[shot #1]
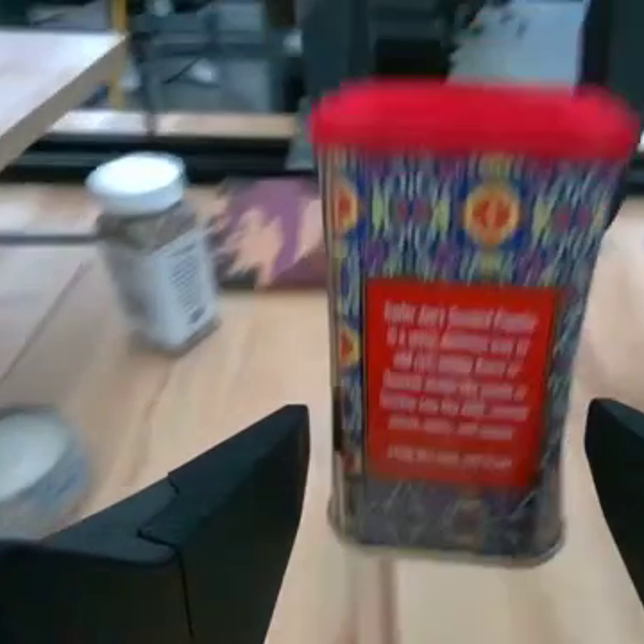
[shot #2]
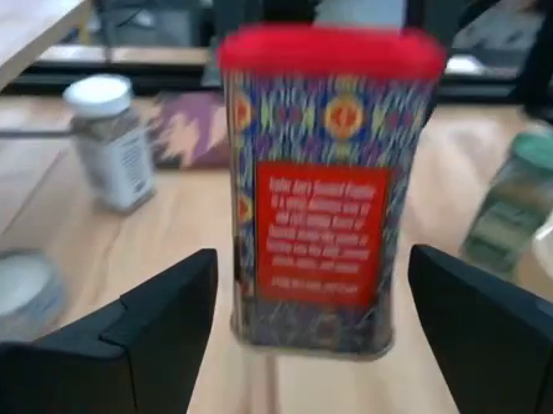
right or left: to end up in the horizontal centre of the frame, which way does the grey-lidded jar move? right
